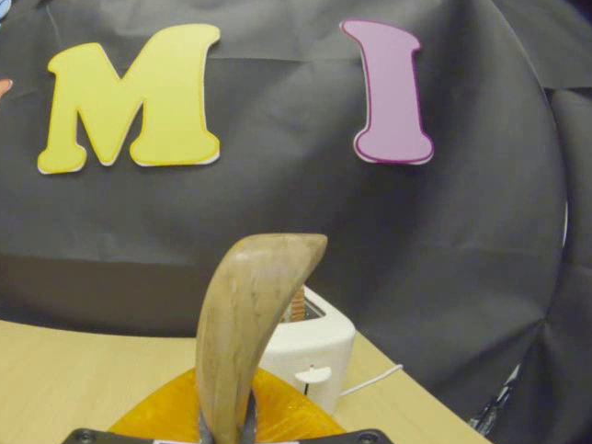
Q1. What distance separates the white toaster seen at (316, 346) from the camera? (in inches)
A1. 9.9 inches

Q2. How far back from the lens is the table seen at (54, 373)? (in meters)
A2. 0.291 meters

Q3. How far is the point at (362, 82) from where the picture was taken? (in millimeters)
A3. 448 millimeters

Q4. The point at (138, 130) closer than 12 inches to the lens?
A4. no

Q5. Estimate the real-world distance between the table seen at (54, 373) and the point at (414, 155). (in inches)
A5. 27.6 inches

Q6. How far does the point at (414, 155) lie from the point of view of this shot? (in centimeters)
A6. 47.3 centimeters

